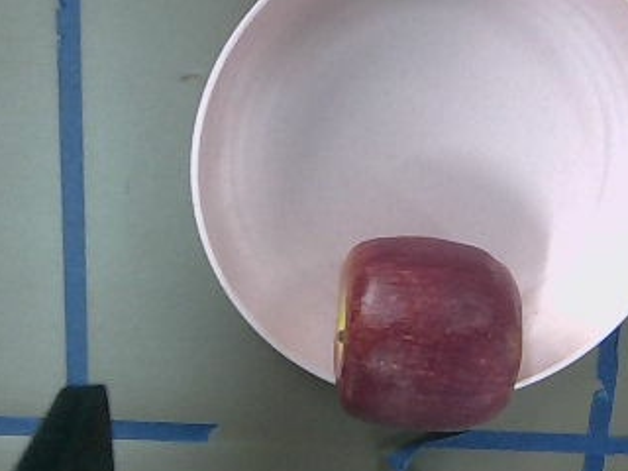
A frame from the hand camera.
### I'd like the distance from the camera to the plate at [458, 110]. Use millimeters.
381

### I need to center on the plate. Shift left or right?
right

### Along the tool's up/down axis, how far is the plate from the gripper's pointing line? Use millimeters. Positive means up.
22

